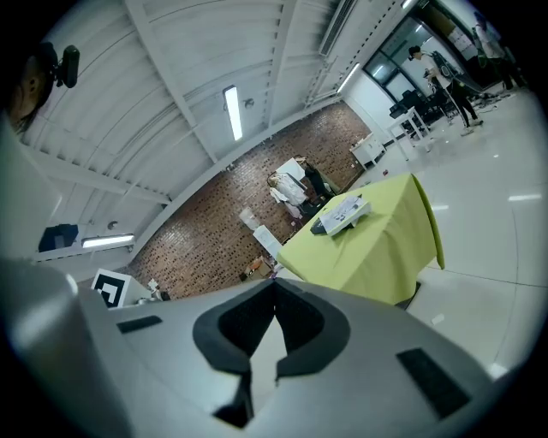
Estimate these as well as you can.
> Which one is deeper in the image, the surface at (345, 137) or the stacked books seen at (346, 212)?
surface at (345, 137)
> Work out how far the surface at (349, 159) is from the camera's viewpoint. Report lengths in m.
3.417
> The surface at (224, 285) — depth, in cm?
280.7
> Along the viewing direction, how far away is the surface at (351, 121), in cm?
354.3
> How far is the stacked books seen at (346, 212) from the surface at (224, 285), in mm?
3187
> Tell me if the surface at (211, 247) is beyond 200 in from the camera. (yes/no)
No
